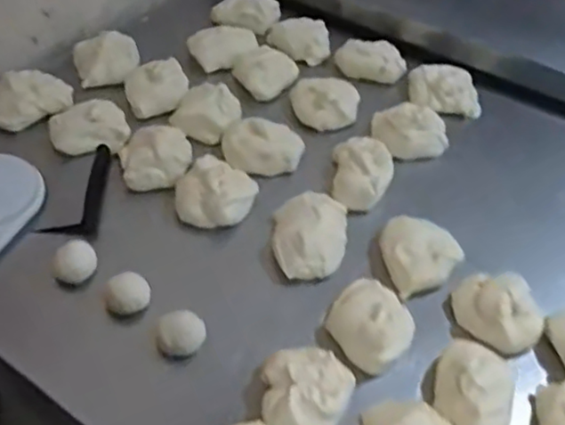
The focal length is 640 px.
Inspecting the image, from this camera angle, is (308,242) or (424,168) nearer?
(308,242)

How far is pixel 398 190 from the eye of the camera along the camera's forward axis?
0.975 meters

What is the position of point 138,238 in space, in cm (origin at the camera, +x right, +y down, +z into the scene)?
(-21.2, 3.7, 94.9)

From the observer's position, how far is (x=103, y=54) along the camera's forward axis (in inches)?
43.92

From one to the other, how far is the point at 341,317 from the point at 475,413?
0.189m

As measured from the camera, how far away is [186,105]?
103.6cm

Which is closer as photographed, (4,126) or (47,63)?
(4,126)

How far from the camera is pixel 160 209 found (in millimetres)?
958

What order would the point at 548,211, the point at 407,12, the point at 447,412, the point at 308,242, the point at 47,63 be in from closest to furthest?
1. the point at 447,412
2. the point at 308,242
3. the point at 548,211
4. the point at 47,63
5. the point at 407,12

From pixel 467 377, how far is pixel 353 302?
0.524 feet

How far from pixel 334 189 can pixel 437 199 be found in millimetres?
163

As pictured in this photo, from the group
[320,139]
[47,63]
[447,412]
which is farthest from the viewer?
[47,63]

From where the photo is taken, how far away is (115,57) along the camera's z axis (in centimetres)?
112.2

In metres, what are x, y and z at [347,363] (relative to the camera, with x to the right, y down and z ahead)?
(0.076, 0.175, 0.769)

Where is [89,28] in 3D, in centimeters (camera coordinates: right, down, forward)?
(-39.8, -37.7, 129.5)

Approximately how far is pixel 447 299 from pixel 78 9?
2.940ft

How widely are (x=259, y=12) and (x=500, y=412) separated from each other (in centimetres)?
89.7

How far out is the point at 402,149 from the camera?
1.034 meters

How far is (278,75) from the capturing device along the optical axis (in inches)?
45.57

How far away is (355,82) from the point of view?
3.917ft

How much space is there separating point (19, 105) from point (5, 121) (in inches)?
1.36

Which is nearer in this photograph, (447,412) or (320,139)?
(447,412)

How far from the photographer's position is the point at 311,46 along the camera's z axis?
4.011 ft
